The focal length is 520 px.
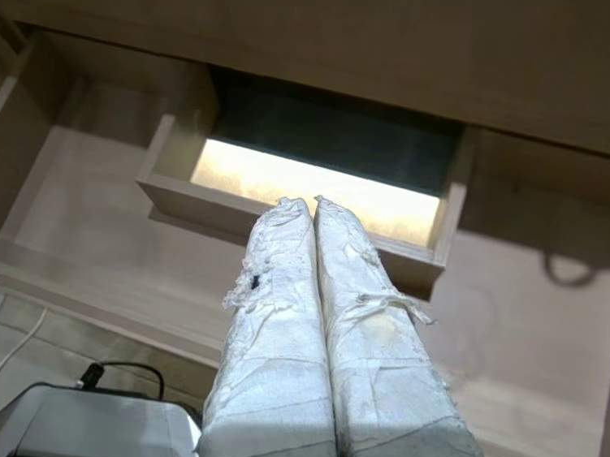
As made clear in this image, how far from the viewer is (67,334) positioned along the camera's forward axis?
1014 mm

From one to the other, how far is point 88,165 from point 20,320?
0.404 metres

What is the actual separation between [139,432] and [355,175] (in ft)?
1.667

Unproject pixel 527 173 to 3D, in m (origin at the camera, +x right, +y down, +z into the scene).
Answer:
(0.313, -0.077, 0.774)

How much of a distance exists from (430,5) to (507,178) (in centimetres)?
38.2

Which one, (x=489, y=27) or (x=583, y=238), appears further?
(x=583, y=238)

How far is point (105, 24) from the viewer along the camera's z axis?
0.689m

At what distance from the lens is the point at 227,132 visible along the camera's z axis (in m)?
0.896

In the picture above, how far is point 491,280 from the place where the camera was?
76.7 centimetres

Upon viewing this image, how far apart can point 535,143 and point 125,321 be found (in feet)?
1.805

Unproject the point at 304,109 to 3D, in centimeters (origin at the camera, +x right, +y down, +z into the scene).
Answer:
(-0.3, -20.3, 91.1)

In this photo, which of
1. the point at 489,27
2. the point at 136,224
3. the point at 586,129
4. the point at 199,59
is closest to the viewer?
the point at 489,27

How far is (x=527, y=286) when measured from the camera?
0.762 meters

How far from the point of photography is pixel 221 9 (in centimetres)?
58.7

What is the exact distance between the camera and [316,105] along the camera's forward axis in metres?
0.914

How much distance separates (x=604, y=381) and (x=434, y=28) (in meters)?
0.514

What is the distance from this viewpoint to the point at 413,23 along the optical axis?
525 millimetres

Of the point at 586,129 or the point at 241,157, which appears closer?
the point at 586,129

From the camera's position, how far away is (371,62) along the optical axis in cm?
59.8

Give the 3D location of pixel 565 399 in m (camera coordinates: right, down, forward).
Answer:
(0.341, 0.225, 0.708)

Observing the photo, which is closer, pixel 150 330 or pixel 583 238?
pixel 150 330

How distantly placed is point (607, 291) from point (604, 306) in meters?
0.023

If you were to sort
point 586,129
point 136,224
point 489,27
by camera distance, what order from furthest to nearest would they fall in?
point 136,224, point 586,129, point 489,27
